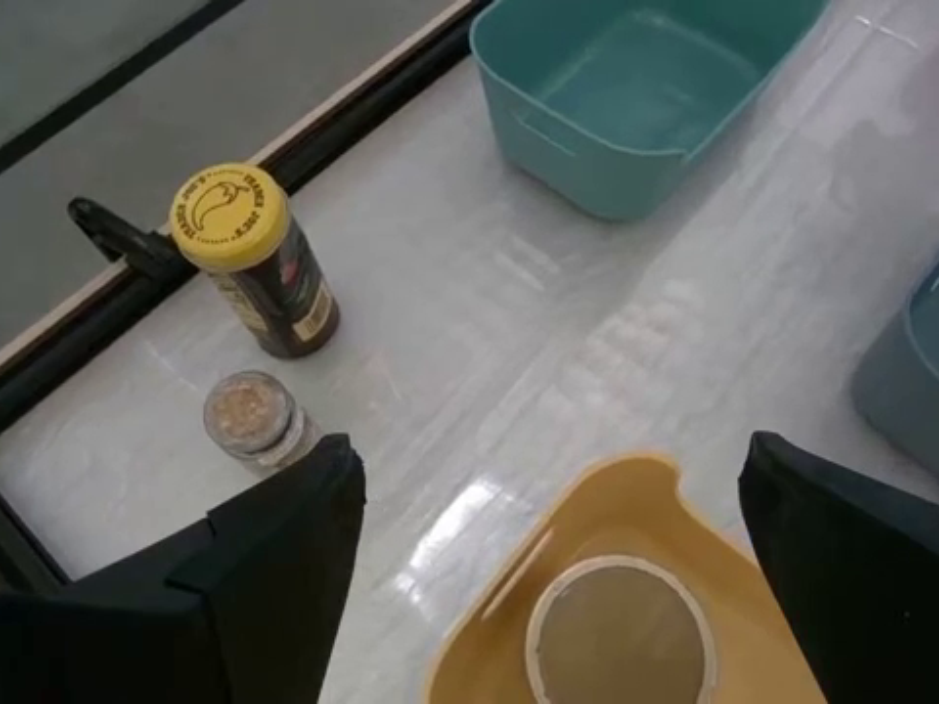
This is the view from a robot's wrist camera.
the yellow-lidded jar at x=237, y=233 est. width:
46 millimetres
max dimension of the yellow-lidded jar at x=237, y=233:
108 millimetres
